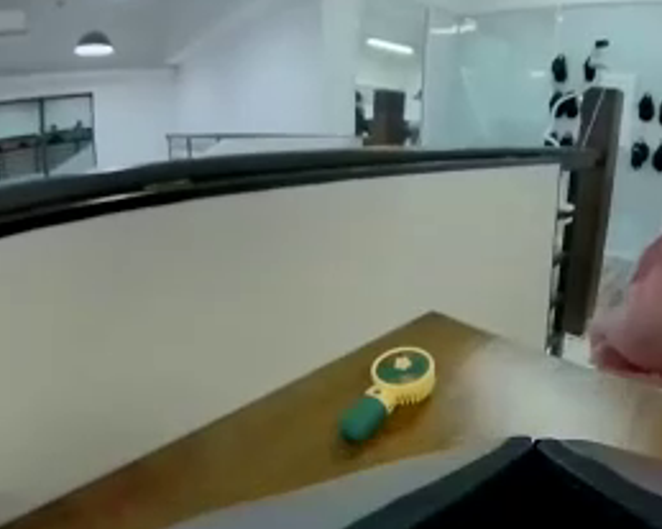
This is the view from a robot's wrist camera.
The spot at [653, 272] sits 0.12 metres from the camera.
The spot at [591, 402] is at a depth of 0.40 metres.
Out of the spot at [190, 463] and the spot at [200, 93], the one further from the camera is the spot at [200, 93].
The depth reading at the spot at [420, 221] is 0.65 metres.
